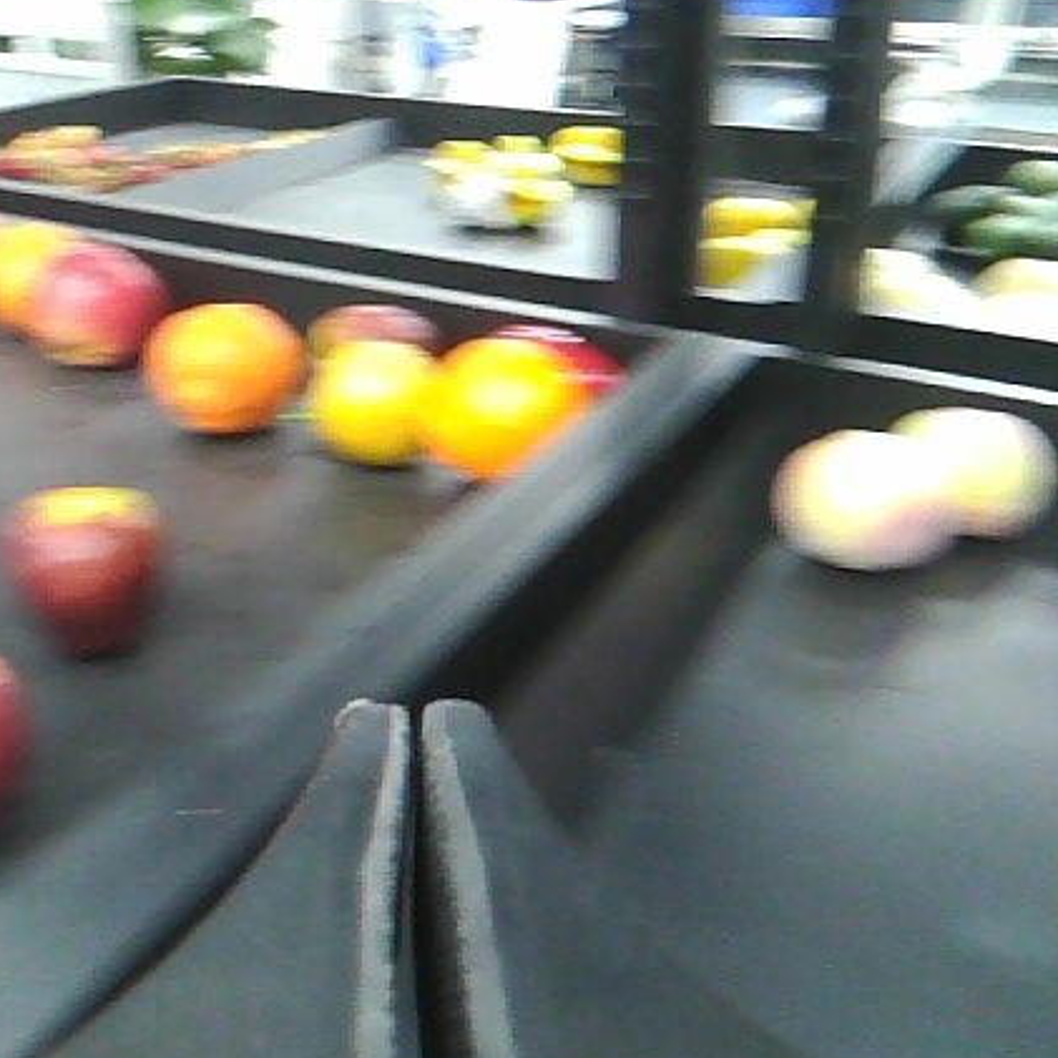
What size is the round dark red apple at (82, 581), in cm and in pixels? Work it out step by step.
Actual size ≈ 8.5 cm
Edges: (82, 488), (82, 657)
Apparent size = 657 - 488 = 169 px
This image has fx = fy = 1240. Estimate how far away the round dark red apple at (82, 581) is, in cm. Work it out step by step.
Distance = focal length × actual size / apparent size = 1240 × 8.5 / 169 = 62.4 cm
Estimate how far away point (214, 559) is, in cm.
72.7
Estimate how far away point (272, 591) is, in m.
0.691
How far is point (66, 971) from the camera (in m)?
0.357
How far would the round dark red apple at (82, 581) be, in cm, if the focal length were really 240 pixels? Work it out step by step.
Distance = focal length × actual size / apparent size = 240 × 8.5 / 169 = 12.1 cm
